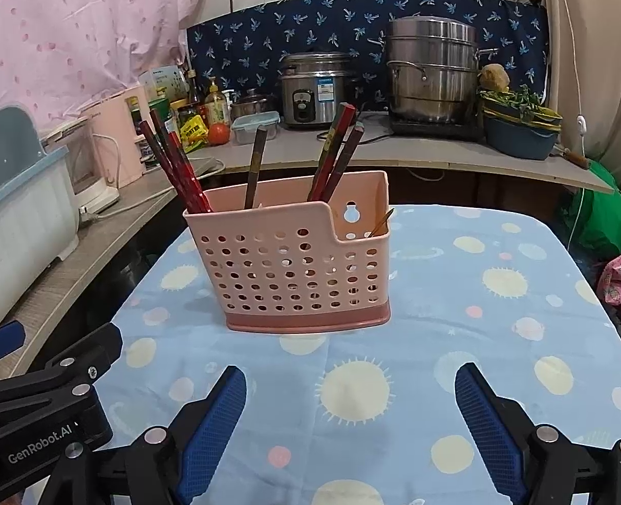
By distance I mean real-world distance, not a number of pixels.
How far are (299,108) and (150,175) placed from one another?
1.581 feet

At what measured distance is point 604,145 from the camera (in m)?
0.820

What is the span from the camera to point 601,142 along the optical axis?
0.815 m

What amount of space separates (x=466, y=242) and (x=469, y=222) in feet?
0.218

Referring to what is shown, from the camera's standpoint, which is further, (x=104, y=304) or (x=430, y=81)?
(x=430, y=81)

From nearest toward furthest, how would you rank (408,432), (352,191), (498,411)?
(498,411) → (408,432) → (352,191)

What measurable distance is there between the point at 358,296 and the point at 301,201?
0.109 meters

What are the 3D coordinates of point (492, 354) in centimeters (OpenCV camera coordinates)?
(17.5, 9.6, 25.9)

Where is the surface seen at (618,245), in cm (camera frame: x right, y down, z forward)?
(93.9, -5.9, 63.3)

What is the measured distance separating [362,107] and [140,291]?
109.1 centimetres

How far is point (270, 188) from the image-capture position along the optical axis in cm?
31.3

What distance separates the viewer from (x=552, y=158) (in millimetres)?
708

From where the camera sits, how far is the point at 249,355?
0.311 m

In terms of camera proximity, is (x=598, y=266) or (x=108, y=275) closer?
(x=108, y=275)

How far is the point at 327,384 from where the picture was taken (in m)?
0.269

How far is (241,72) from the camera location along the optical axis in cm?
116.5

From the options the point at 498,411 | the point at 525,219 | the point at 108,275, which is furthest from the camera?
the point at 108,275

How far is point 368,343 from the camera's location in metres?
0.300

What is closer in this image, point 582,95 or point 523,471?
point 523,471

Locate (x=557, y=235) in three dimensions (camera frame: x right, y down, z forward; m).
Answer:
(0.779, -0.078, 0.792)

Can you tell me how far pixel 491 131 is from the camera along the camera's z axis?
720 millimetres

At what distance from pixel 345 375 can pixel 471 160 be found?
0.620 m

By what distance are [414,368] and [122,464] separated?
0.846 ft
